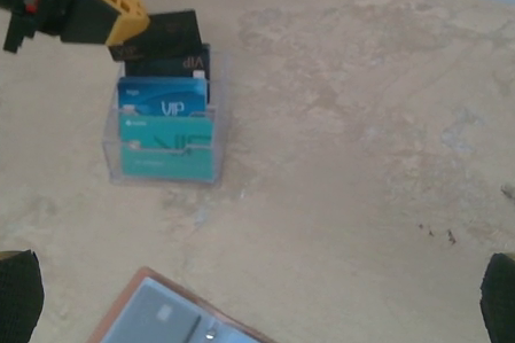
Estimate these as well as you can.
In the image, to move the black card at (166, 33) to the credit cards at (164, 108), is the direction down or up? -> Down
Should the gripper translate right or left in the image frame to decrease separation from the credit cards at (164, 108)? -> Left
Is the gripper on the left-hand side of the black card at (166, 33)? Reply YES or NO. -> NO
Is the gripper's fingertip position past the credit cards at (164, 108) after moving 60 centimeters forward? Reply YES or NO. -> YES
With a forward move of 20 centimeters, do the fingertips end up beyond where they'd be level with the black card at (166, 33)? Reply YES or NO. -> NO
